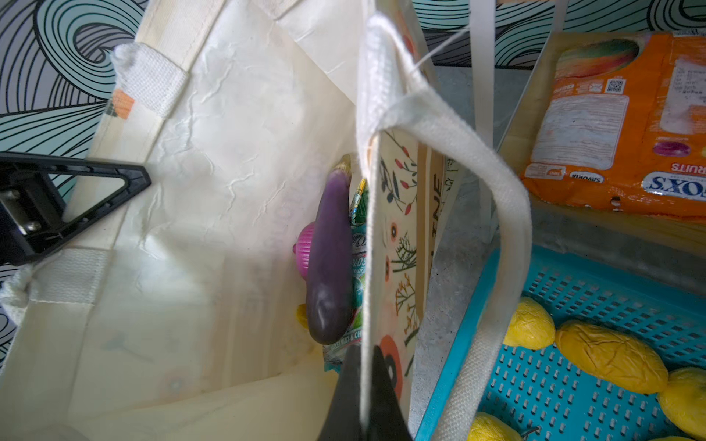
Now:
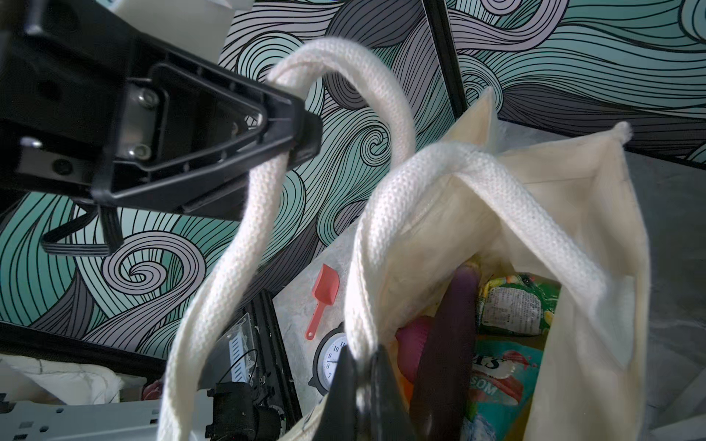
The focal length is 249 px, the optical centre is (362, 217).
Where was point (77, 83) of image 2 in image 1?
moved
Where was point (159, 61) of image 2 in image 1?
moved
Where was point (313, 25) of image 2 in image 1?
out of view
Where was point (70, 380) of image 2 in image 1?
out of view
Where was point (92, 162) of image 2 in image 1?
moved
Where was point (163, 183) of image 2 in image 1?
moved
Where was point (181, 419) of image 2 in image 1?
moved
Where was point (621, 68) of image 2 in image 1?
out of view
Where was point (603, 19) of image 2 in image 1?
out of view
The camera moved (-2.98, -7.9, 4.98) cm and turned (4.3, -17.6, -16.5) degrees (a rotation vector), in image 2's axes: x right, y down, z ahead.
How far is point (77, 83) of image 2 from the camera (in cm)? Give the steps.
In image 1: it moved, so can't triangulate
Depth ≈ 9.3 cm
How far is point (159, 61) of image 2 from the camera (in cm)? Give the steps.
In image 1: it moved, so can't triangulate
Depth ≈ 9.9 cm
